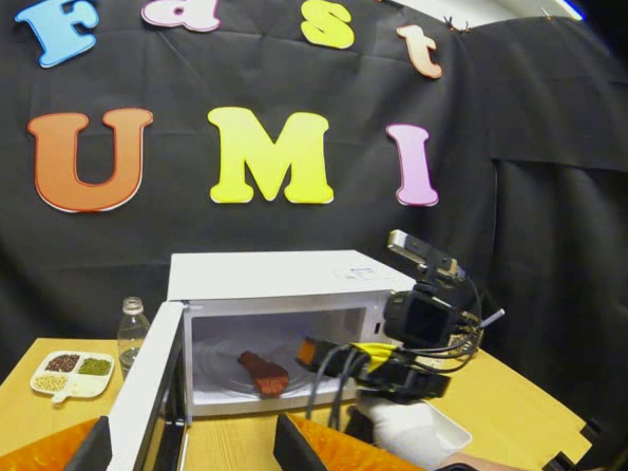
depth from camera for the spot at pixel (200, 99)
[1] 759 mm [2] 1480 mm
[1] 759 mm
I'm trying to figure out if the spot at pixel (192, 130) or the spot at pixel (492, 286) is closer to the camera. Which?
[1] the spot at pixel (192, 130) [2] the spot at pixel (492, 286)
[1] the spot at pixel (192, 130)
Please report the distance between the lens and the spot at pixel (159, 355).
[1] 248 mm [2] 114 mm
[1] 248 mm
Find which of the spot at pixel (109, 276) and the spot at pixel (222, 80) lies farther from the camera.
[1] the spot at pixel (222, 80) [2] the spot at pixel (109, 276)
[1] the spot at pixel (222, 80)
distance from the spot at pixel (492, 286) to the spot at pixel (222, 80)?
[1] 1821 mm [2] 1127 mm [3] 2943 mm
[2] 1127 mm
